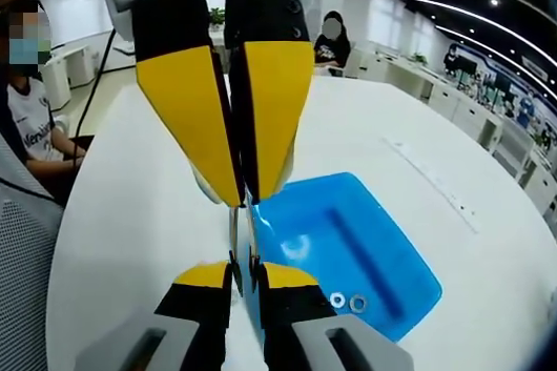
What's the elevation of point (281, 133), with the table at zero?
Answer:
15.9 centimetres.
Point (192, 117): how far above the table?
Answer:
16.4 centimetres.
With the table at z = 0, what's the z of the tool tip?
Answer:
6.4 centimetres.
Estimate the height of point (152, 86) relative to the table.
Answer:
17.2 centimetres.
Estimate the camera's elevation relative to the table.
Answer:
18.9 centimetres.
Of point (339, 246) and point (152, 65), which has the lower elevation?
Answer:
Point (339, 246).
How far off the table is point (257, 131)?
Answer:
16.0 centimetres.
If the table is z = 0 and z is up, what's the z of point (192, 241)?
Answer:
0.0 centimetres.
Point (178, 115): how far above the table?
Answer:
16.5 centimetres.
